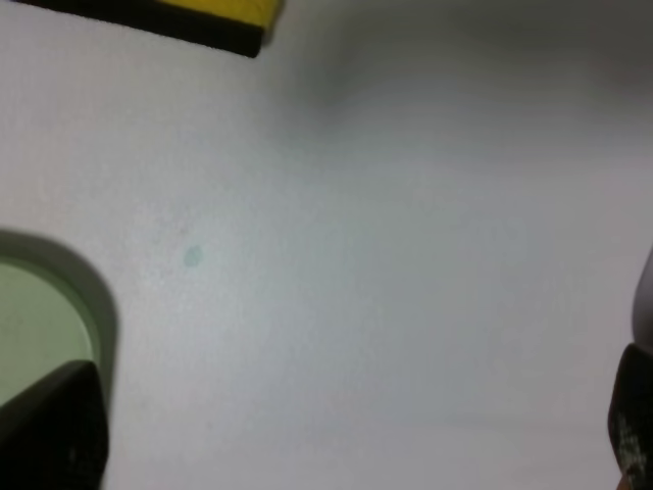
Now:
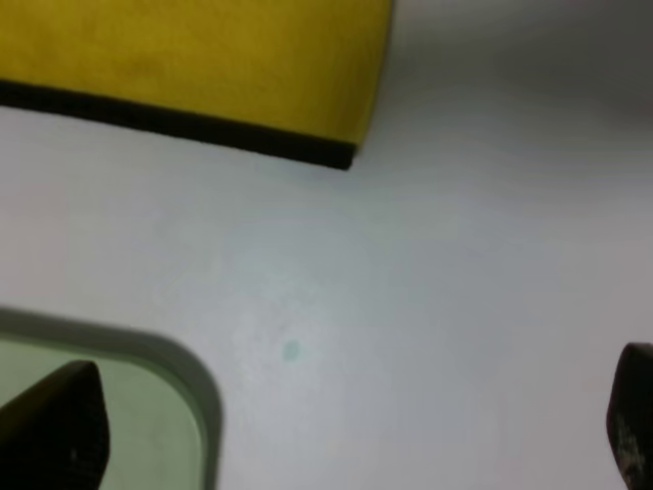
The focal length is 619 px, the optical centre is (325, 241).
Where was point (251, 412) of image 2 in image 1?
[148, 319]
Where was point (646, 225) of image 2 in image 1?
[556, 130]
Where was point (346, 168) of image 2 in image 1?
[253, 57]
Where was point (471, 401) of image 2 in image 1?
[376, 307]
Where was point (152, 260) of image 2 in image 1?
[33, 152]
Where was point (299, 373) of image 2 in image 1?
[200, 278]
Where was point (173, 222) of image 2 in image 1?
[56, 108]
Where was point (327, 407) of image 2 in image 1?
[229, 314]
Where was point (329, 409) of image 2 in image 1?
[231, 316]
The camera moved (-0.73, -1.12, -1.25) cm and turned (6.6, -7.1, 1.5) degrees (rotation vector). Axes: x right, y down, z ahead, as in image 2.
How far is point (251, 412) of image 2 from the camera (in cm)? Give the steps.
Same point in image 1: (148, 319)
Lens distortion: small
Without the rotation = (148, 319) rotated by (-6.6, 7.1, -1.5) degrees = (229, 393)
Parallax in x = 229 − 251 = -22 px
Pixels from centre = 229 − 325 = -96 px
Depth = (focal length × move right − pixels from centre × move ahead) / parallax = (619 × (-0.73) − (-96) × (-1.25)) / (-22) = (-451.87 − 120) / (-22) = -571.87 / (-22) = 26.0 cm
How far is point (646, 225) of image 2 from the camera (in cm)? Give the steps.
Same point in image 1: (556, 130)
Lens distortion: small
Without the rotation = (556, 130) rotated by (-6.6, 7.1, -1.5) degrees = (642, 191)
Parallax in y = 191 − 225 = -34 px
Pixels from centre = 191 − 241 = -50 px
Depth = (focal length × move down − pixels from centre × move ahead) / parallax = (619 × (-1.12) − (-50) × (-1.25)) / (-34) = (-693.28 − 62.5) / (-34) = -755.78 / (-34) = 22.2 cm
